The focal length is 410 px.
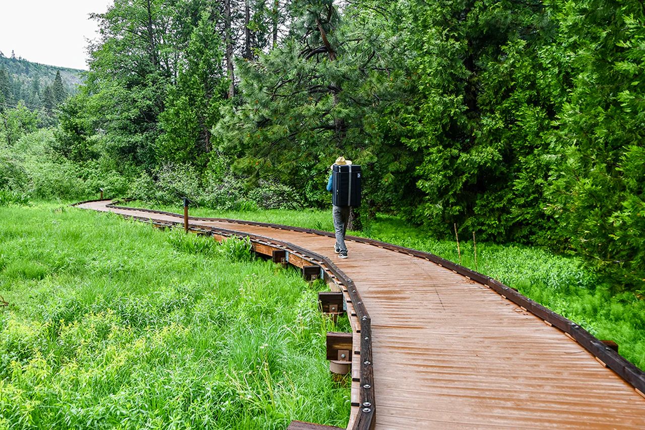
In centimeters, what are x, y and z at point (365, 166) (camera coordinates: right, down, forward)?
(138, -154, 1300)

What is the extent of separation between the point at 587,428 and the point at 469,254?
867cm

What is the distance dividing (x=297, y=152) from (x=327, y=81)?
2.62 metres

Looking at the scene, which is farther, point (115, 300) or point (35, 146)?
point (35, 146)

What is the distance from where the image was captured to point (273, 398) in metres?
3.87

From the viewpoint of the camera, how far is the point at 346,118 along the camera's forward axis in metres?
12.7

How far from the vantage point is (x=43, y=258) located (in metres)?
9.00

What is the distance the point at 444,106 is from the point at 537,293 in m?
6.44

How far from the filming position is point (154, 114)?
3070 centimetres

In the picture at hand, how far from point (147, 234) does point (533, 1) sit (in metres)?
14.3

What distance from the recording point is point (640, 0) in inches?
260

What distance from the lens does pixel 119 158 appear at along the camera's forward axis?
1177 inches

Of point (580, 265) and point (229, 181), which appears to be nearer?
point (580, 265)

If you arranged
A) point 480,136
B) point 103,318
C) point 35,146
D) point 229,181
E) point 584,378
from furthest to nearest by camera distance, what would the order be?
point 35,146 → point 229,181 → point 480,136 → point 103,318 → point 584,378

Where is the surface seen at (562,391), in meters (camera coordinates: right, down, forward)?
(1.99, 1.47, 3.36)

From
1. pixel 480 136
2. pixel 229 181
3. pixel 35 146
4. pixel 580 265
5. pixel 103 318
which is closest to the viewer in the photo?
pixel 103 318

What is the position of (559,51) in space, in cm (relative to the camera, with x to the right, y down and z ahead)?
(592, -410, 1014)

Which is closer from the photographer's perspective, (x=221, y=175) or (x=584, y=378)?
(x=584, y=378)

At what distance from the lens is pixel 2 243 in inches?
393

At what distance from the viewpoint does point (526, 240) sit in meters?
12.3

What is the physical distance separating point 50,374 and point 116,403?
131cm

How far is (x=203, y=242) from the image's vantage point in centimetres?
1099

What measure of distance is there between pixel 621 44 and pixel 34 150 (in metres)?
42.9
